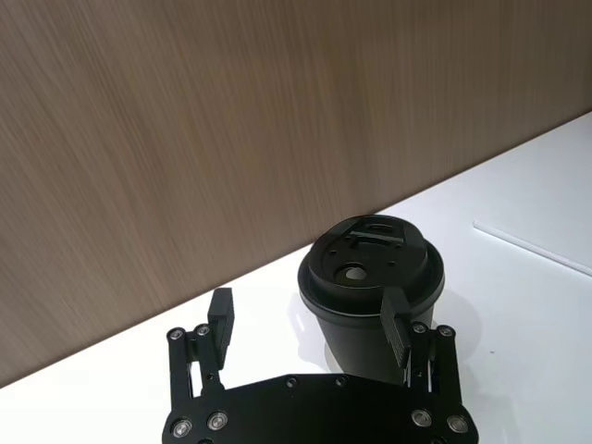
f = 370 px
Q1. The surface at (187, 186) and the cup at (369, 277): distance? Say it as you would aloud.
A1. twenty-one centimetres

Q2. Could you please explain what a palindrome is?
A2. A palindrome is a word or phrase that reads the same forwards and backwards, such as "level".

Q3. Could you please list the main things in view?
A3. Lidded container, thin white stick, wood-grain panel, white surface, gripper

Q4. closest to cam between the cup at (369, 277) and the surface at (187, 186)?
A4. the cup at (369, 277)

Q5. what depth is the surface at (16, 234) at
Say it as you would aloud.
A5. twenty-nine centimetres

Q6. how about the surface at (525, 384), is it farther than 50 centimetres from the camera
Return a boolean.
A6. false

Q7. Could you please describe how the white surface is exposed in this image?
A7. Very bright, overexposed in places

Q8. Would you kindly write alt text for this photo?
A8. A black robot gripper reaches toward a dark lidded container on a white surface beside a wood-grain panel.

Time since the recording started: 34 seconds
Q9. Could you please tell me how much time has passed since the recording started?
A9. 34 seconds

